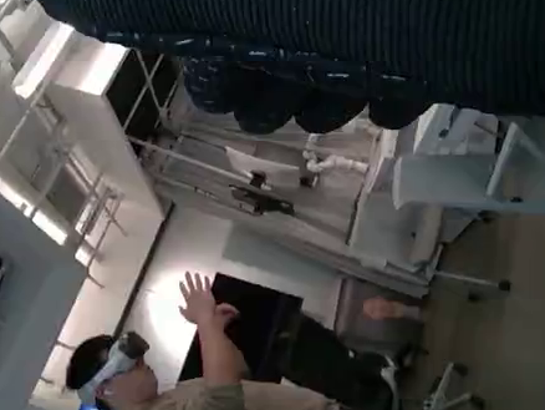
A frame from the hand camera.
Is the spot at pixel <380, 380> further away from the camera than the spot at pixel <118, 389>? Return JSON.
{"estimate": true}
